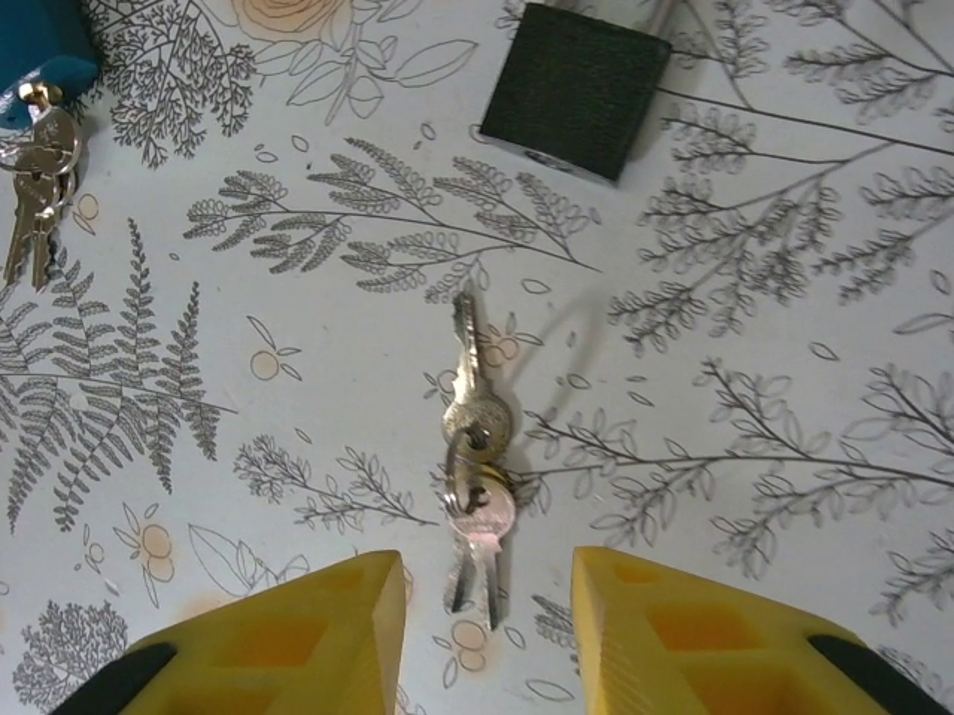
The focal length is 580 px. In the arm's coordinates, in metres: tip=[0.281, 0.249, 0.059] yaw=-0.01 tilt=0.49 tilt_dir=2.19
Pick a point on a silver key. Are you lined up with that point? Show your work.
Silver key: at (479, 410)
Going straight down, the gripper lands at: (544, 499)
Offset right in the picture ≈ -0.015 m
Offset up in the picture ≈ 0.021 m
Picture right, in the arm's axes = (cos(yaw), sin(yaw)) = (cos(-0.01), sin(-0.01)) = (1.000, -0.010)
Picture up, in the arm's axes = (-sin(yaw), cos(yaw)) = (0.010, 1.000)
Move = offset right · picture right + offset up · picture up = -0.015 · (1.000, -0.010) + 0.021 · (0.010, 1.000) = (-0.015, 0.021) m
New position = tip + move = (0.281, 0.249) + (-0.015, 0.021) = (0.266, 0.270) m
Distance to move = √((-0.015)² + 0.021²) = 0.026 m
Lined up (within 0.02 m)? 0.026 ≥ 0.02, so no
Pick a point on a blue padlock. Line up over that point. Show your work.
Blue padlock: at (45, 43)
Going straight down, the gripper lands at: (544, 499)
Offset right in the picture ≈ -0.126 m
Offset up in the picture ≈ 0.116 m
Picture right, in the arm's axes = (cos(yaw), sin(yaw)) = (cos(-0.01), sin(-0.01)) = (1.000, -0.010)
Picture up, in the arm's axes = (-sin(yaw), cos(yaw)) = (0.010, 1.000)
Move = offset right · picture right + offset up · picture up = -0.126 · (1.000, -0.010) + 0.116 · (0.010, 1.000) = (-0.125, 0.117) m
New position = tip + move = (0.281, 0.249) + (-0.125, 0.117) = (0.156, 0.366) m
Distance to move = √((-0.125)² + 0.117²) = 0.171 m
Lined up already (within 0.02 m)? 0.171 ≥ 0.02, so no
